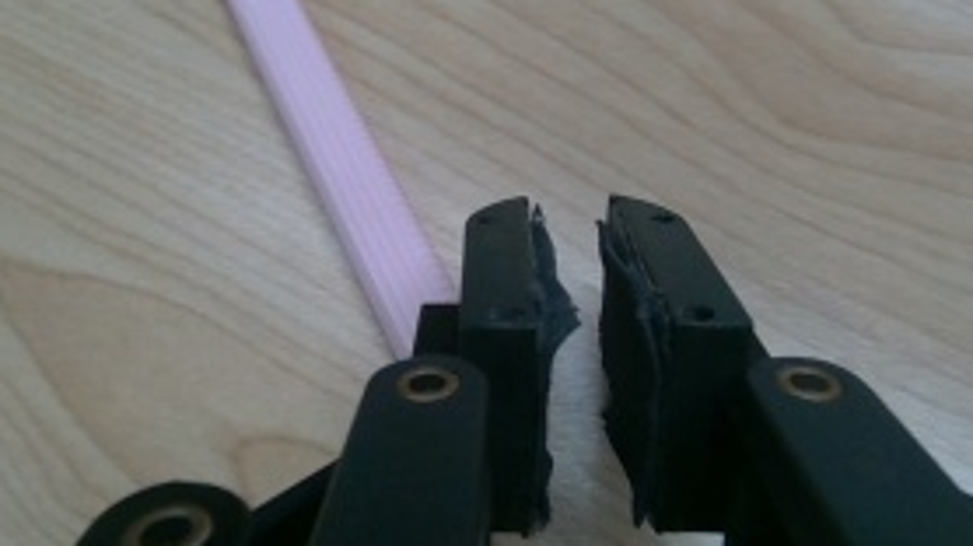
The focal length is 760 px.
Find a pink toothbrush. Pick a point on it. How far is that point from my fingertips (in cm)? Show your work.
Where the fingertips would meet: pixel (562, 275), depth ≈ 11.2 cm
Pink toothbrush: pixel (393, 260), depth ≈ 11.7 cm
Ahead = object depth - fingertip depth = 11.7 - 11.2 = 0.5 cm
Right of the fingertips ≈ -2.6 cm
Down from the fingertips ≈ -0.2 cm
Straight-line distance = √(ahead² + right² + down²) = √(0.5² + (-2.6)² + (-0.2)²) = 2.7 cm
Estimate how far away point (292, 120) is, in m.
0.14
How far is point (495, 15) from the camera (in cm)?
15.0
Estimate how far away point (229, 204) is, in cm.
13.3
